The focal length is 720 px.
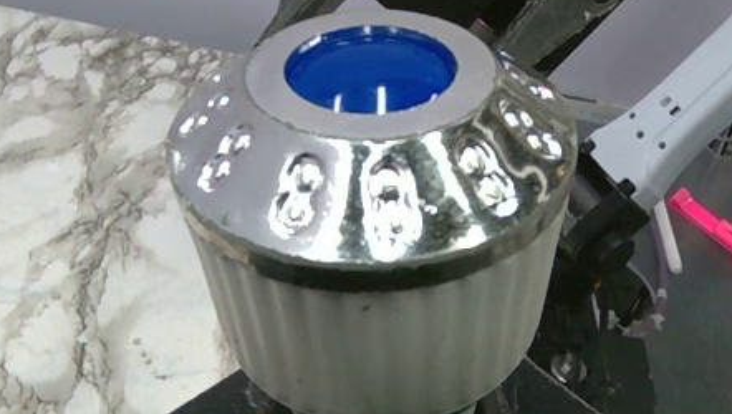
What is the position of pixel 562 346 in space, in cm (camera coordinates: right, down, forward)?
(16.5, 11.7, 58.6)

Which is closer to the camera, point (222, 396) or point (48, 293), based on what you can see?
point (222, 396)

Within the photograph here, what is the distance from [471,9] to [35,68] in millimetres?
609

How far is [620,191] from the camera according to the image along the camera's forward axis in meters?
0.518

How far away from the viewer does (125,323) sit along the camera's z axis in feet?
1.796

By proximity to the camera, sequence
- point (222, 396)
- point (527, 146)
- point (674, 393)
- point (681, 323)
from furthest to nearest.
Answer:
1. point (681, 323)
2. point (674, 393)
3. point (222, 396)
4. point (527, 146)

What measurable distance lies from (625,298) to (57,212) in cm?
49.7

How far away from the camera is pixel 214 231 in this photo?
0.062 meters

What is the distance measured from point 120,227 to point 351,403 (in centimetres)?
57.0

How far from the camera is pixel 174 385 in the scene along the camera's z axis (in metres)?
0.520

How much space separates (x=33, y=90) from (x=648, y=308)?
0.606 m

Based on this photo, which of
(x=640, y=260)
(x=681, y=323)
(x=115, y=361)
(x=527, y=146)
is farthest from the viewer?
(x=640, y=260)

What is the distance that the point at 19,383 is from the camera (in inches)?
19.76

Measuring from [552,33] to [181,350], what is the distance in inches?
16.61

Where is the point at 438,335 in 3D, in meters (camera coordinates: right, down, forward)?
(0.007, 0.011, 0.063)

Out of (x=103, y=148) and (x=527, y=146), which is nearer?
(x=527, y=146)

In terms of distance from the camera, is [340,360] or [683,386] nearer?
[340,360]

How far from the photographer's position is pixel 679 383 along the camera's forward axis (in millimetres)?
591

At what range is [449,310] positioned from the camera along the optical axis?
6.1 centimetres

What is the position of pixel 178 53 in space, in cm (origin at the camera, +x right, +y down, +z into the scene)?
(-19.6, -16.1, 78.1)

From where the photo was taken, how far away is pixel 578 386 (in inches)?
22.20

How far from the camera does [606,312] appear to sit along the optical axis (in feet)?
2.053
